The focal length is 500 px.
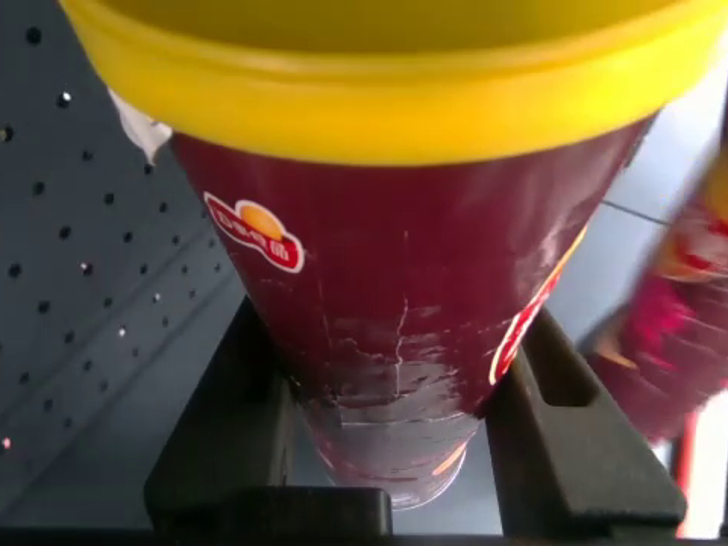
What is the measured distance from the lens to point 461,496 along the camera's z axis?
254 mm

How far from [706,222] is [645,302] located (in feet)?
0.150

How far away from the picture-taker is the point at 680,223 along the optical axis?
7.76 inches

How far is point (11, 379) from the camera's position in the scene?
20.7cm

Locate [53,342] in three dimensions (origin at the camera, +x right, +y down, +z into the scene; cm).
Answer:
(-14.5, 3.2, 22.1)

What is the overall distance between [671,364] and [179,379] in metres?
0.250

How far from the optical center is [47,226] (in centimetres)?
19.9

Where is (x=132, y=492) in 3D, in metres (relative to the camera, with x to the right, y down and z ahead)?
(-0.117, 0.111, 0.241)

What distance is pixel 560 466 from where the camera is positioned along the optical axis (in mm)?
69

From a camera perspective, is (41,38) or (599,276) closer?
(41,38)

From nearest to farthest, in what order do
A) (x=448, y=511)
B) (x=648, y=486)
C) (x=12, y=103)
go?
(x=648, y=486)
(x=12, y=103)
(x=448, y=511)

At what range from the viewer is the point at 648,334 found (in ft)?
0.724

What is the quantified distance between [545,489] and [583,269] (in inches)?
13.18

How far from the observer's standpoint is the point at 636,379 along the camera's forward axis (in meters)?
0.234

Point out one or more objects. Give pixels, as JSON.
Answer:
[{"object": "can", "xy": [407, 288]}]

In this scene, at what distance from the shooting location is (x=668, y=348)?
216mm

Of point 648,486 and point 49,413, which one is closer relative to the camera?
point 648,486

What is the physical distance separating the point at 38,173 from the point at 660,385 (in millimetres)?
282
